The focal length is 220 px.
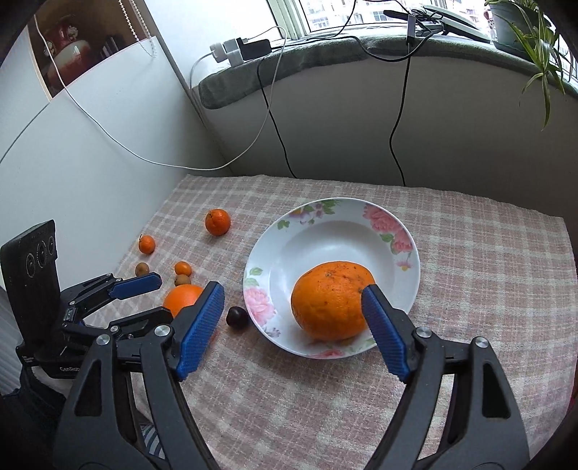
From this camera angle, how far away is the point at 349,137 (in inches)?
15.14

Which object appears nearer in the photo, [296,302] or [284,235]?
[296,302]

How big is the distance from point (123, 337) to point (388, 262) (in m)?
0.243

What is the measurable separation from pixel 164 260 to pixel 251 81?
382 mm

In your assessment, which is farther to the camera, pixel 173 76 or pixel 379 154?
pixel 173 76

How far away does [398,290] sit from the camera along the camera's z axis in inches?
7.10

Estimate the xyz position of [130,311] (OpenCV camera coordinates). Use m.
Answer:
(-0.280, 0.145, 0.293)

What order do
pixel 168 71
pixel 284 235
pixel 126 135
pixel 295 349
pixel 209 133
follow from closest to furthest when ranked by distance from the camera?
pixel 295 349 → pixel 284 235 → pixel 126 135 → pixel 168 71 → pixel 209 133

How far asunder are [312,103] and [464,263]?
0.355 m

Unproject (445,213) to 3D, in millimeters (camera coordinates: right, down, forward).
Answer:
(199, -19, 235)

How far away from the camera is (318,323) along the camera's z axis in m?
0.153

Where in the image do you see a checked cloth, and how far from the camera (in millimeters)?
(469, 253), 192 millimeters

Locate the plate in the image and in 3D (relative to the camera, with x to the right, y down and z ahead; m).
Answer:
(325, 240), at (0.040, 0.014, 0.260)

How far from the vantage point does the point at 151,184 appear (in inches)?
17.91

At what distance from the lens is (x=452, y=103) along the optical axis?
9.45 inches

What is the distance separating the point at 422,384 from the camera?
4.5 centimetres

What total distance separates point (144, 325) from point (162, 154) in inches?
18.61

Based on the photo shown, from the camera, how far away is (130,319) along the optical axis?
0.122 meters

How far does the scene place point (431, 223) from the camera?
0.235 metres
